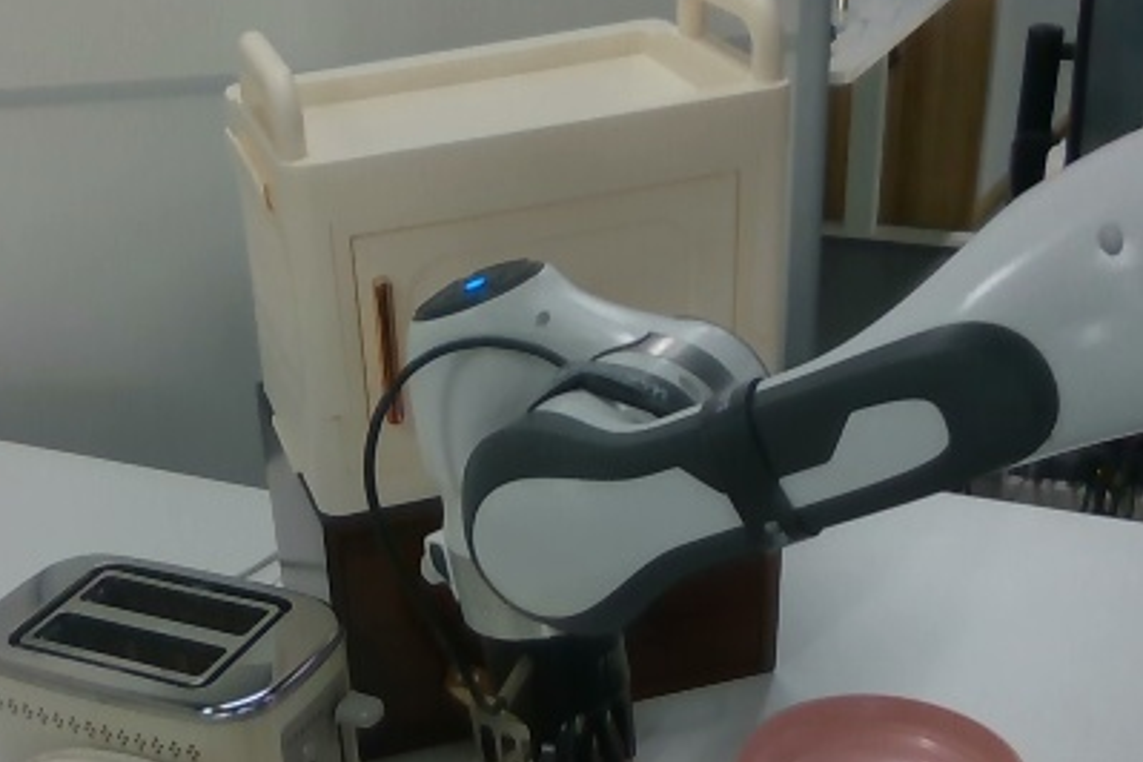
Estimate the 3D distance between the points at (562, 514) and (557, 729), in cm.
22.0
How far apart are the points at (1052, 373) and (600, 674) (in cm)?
32.8
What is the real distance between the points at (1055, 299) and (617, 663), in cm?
34.3
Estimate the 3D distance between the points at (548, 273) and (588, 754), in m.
0.263
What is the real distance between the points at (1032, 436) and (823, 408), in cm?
7.5
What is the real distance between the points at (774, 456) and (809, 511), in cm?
2.6
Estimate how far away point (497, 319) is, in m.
0.810
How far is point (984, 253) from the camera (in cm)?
64.8
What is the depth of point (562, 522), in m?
0.722
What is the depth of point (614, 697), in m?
0.919
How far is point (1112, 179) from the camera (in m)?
0.625
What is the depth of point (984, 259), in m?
0.645
